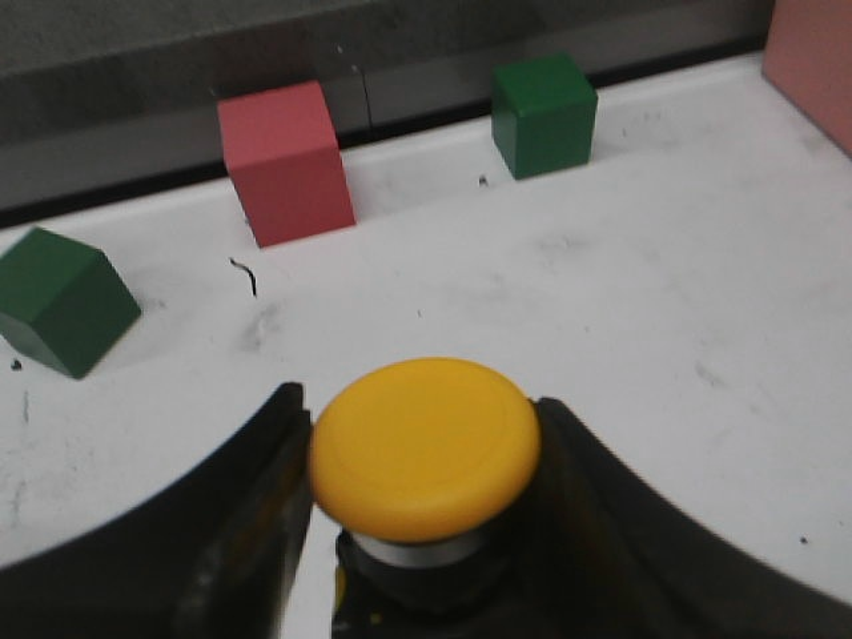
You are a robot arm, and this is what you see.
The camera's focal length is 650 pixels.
> Ignore everything else; how wide is the red cube at (280, 143) (cm)? Roughly is fine.
Just about 6cm.
